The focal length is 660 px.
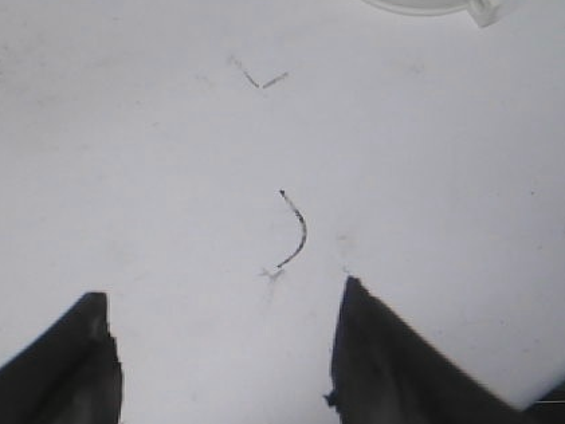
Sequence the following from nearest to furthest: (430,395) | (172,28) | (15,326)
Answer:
1. (430,395)
2. (15,326)
3. (172,28)

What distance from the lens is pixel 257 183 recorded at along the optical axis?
34.6 cm

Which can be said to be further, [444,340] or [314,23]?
[314,23]

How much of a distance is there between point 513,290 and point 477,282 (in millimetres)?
17

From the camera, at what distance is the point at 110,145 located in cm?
34.9

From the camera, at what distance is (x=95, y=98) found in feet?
1.173

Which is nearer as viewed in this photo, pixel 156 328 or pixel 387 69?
pixel 156 328

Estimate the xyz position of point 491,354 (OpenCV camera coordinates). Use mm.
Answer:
(98, 67, 323)

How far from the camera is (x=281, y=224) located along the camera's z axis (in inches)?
13.35

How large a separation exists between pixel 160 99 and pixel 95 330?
27.0cm

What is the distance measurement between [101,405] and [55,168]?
260mm

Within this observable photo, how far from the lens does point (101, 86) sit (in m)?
0.360

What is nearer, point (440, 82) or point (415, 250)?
point (415, 250)

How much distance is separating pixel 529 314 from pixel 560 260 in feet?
0.107

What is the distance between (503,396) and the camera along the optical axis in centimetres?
31.7

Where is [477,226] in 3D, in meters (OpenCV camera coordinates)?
(0.098, 0.007, 0.343)

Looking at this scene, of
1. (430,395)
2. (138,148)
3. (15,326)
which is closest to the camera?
(430,395)

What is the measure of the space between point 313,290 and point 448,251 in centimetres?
7.1

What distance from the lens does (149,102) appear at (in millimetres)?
358

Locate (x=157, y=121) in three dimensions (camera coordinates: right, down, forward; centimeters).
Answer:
(-6.8, -5.0, 35.5)

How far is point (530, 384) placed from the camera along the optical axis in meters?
0.319

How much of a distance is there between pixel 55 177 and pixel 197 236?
0.273 feet

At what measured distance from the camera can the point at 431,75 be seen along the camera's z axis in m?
0.370
